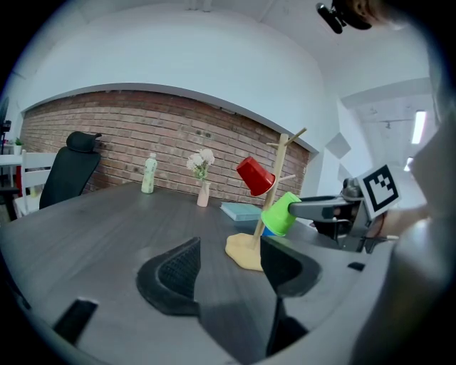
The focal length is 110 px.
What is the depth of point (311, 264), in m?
0.045
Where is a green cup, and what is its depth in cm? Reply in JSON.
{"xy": [276, 218], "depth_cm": 19.4}
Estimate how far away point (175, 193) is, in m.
0.659
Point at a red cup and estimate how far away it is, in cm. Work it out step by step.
Position in the image: (258, 179)
Edges: (241, 163), (268, 190)
Apparent size = √((268 - 241)² + (190 - 163)²) = 38 px
Real size ≈ 8.5 cm
Distance = focal length · real size / apparent size = 110 · 8.5 / 38 = 24.6 cm
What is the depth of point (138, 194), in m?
0.451
